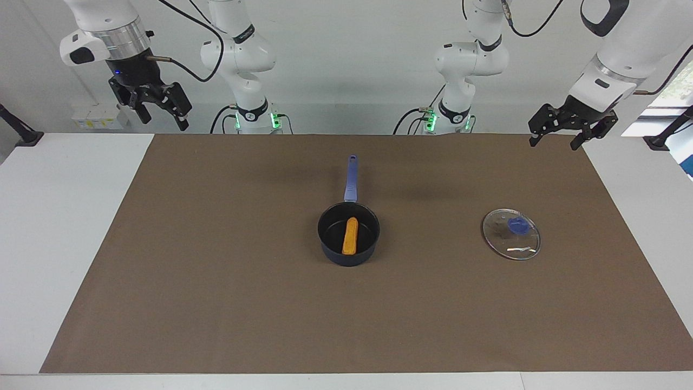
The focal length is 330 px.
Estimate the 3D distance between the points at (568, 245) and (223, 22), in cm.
123.0
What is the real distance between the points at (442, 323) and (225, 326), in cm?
54.7
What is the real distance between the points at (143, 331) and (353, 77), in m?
1.461
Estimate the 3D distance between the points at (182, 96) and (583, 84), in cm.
70.7
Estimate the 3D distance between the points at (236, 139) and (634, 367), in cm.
132.7
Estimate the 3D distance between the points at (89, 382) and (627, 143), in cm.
182.0
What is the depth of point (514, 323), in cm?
84.4
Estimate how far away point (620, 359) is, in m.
0.804
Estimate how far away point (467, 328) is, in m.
0.838
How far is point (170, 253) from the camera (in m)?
0.946
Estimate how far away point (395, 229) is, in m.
1.003
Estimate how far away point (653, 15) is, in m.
0.464
